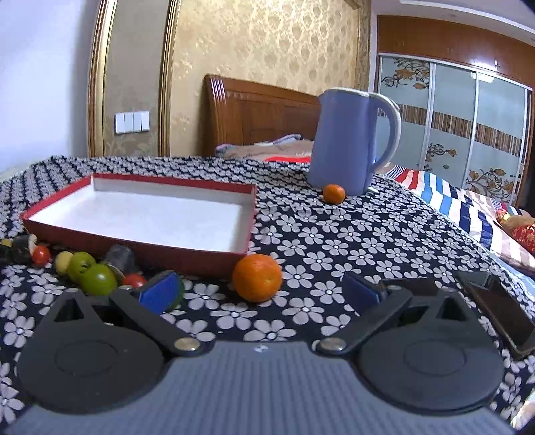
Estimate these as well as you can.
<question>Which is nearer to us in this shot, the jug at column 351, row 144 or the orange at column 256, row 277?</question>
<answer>The orange</answer>
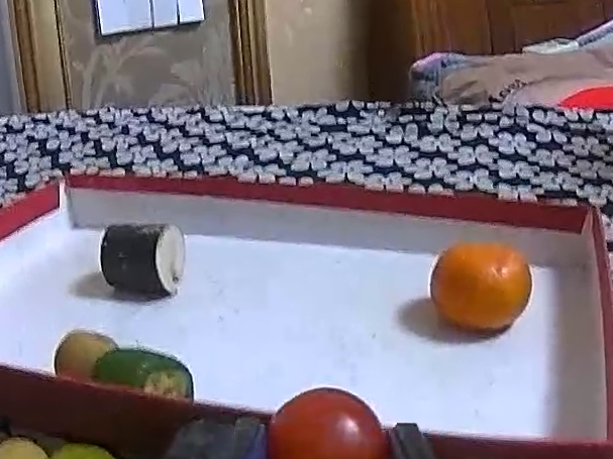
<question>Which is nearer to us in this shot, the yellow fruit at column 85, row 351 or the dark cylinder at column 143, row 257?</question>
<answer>The yellow fruit</answer>
